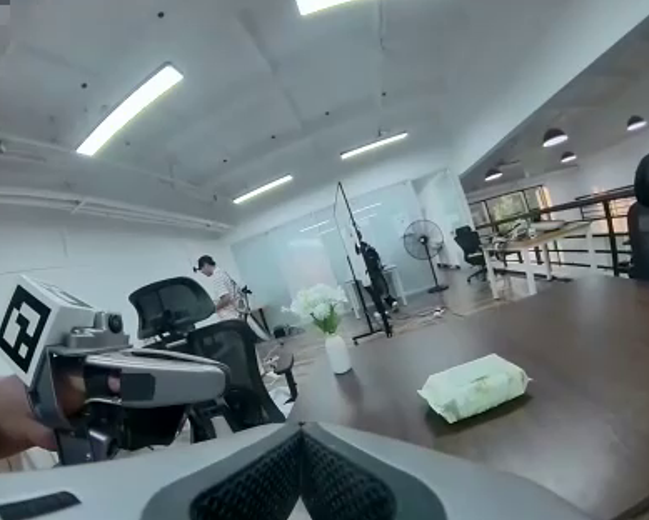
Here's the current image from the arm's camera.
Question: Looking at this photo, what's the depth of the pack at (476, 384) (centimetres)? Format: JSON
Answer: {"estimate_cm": 36.8}

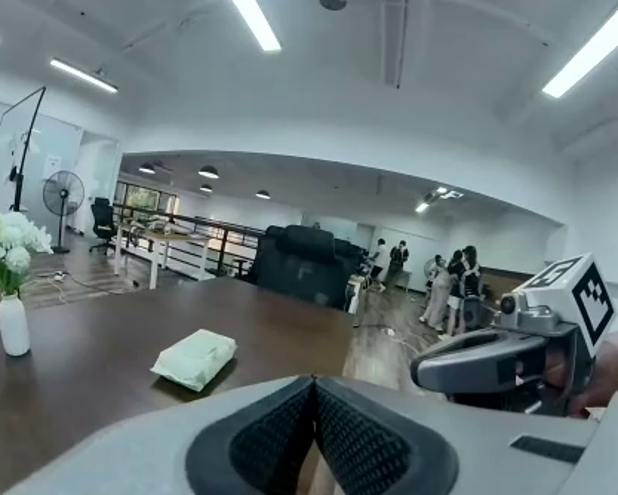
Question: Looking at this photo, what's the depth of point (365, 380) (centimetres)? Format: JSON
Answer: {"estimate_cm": 174.7}

